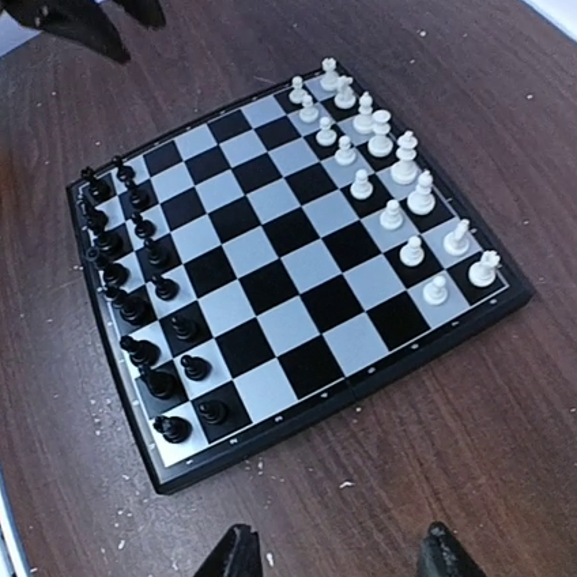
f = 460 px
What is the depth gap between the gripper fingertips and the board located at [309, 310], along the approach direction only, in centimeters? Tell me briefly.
Estimated 21.2 cm.

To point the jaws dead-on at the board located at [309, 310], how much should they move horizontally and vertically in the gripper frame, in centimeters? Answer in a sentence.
The gripper should go 1.6 cm left and 4.3 cm down.

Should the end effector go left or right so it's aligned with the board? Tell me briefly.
Going by the photo, left.

